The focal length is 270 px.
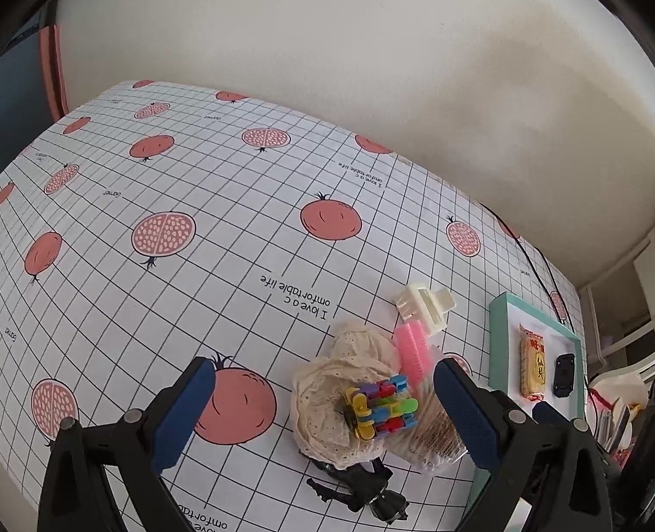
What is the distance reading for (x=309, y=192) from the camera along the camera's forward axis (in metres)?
0.313

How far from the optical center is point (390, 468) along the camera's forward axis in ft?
0.559

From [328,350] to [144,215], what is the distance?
0.786 ft

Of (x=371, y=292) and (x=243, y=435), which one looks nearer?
(x=243, y=435)

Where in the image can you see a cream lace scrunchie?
[336, 403]

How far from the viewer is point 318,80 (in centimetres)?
43.2

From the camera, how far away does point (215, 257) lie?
9.26 inches

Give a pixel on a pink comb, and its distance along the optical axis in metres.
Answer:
(413, 355), 0.201 metres

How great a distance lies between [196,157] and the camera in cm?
30.4

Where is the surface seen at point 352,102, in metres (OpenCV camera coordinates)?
(0.050, -0.318, 0.446)

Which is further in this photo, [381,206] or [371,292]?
[381,206]

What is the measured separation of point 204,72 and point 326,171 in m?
0.466

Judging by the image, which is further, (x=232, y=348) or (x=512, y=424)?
(x=232, y=348)

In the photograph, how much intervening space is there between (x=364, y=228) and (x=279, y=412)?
0.214m

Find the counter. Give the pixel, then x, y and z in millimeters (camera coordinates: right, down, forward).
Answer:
[150, 290], at (-159, 19, 201)

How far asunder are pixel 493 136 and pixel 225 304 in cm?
50.9

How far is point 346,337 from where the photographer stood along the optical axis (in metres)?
0.200

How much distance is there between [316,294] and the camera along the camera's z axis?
242 millimetres

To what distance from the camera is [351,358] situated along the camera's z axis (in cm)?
18.2

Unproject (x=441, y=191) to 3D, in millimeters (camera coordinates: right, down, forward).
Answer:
(186, -124, 398)
